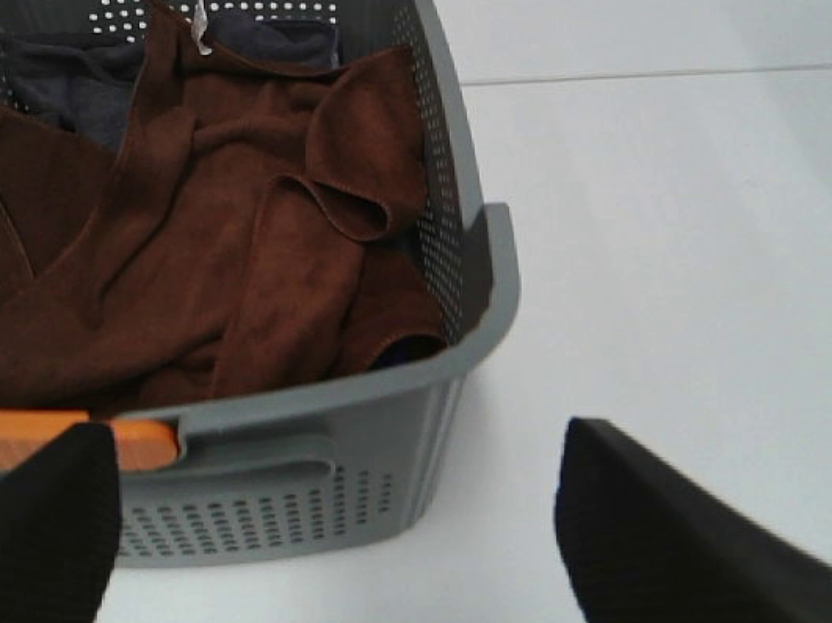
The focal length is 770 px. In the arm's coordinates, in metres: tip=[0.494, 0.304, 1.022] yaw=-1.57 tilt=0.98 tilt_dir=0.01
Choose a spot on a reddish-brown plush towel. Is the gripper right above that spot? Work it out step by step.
Reddish-brown plush towel: pixel (217, 260)
Where the gripper would land: below the image
Error right in the image ≈ -0.058 m
Error up in the image ≈ 0.187 m
Image right, in the arm's axes = (cos(yaw), sin(yaw)) = (cos(-1.57), sin(-1.57)) = (0.001, -1.000)
Image up, in the arm's axes = (-sin(yaw), cos(yaw)) = (1.000, 0.001)
Move = error right × image right + error up × image up = -0.058 × (0.001, -1.000) + 0.187 × (1.000, 0.001) = (0.187, 0.058) m
Goal = tip + move = (0.494, 0.304) + (0.187, 0.058) = (0.681, 0.362) m
Length of the move = √(0.187² + 0.058²) = 0.196 m
Lined up (within 0.02 m)? 0.196 ≥ 0.02, so no
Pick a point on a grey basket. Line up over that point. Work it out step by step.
Grey basket: pixel (320, 467)
Where the gripper would land: below the image
Error right in the image ≈ -0.004 m
Error up in the image ≈ 0.064 m
Image right, in the arm's axes = (cos(yaw), sin(yaw)) = (cos(-1.57), sin(-1.57)) = (0.001, -1.000)
Image up, in the arm's axes = (-sin(yaw), cos(yaw)) = (1.000, 0.001)
Move = error right × image right + error up × image up = -0.004 × (0.001, -1.000) + 0.064 × (1.000, 0.001) = (0.064, 0.004) m
Goal = tip + move = (0.494, 0.304) + (0.064, 0.004) = (0.558, 0.308) m
Length of the move = √(0.064² + 0.004²) = 0.064 m
Lined up before the move (within 0.02 m)? 0.064 ≥ 0.02, so no
